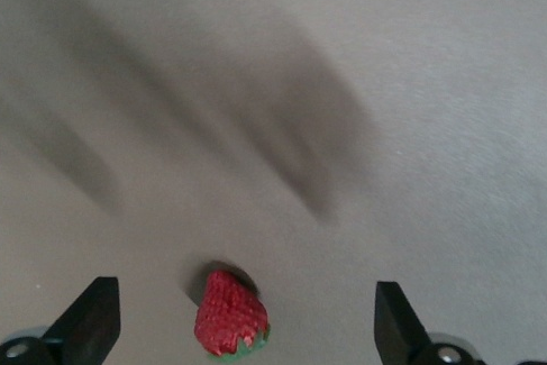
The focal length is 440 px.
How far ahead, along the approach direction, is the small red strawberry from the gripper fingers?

2.1 cm

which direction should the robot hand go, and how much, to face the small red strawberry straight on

left 0.9 cm, then down 1.9 cm

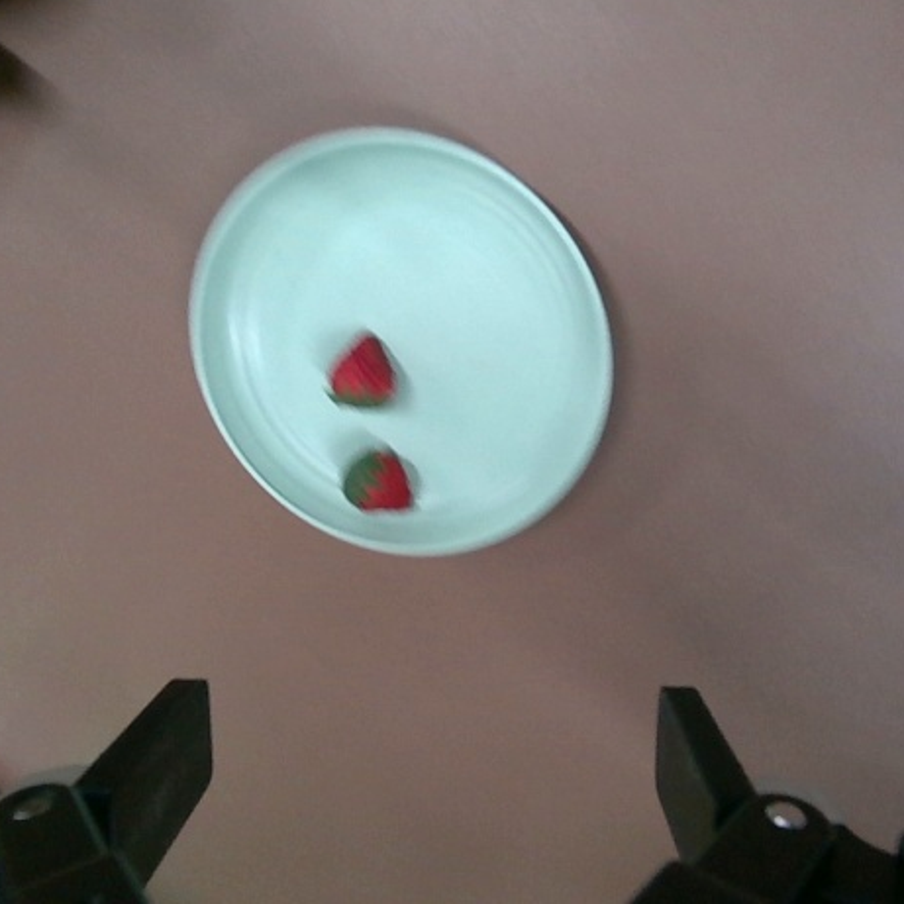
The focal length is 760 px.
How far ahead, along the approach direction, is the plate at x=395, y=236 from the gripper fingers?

19.7 cm

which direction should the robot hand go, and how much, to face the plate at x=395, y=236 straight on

left 3.0 cm, then up 14.0 cm

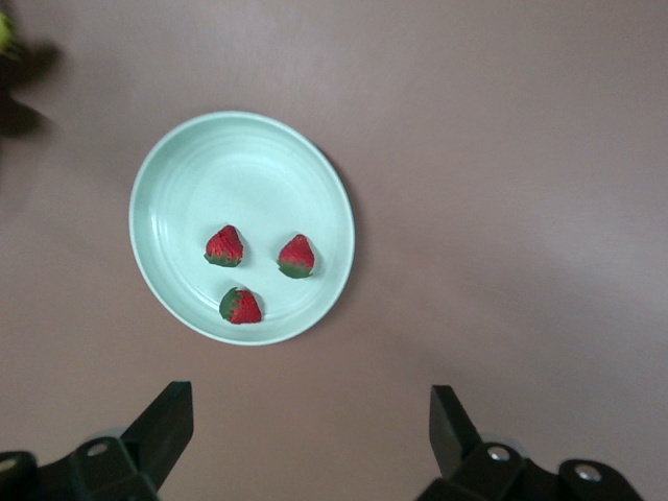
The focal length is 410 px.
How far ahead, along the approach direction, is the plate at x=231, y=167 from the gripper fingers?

19.7 cm

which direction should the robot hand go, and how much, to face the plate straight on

left 8.2 cm, then up 12.1 cm

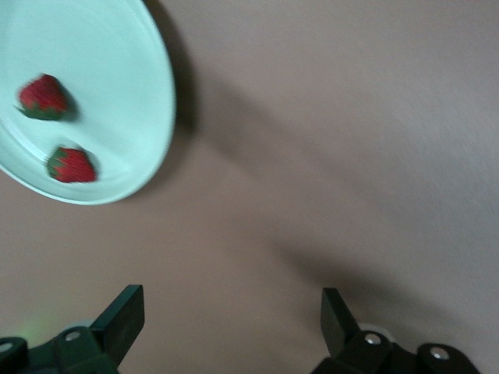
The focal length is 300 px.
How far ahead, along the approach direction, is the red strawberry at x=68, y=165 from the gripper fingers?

9.2 cm

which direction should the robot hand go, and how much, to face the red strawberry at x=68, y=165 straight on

left 14.3 cm, then up 7.5 cm

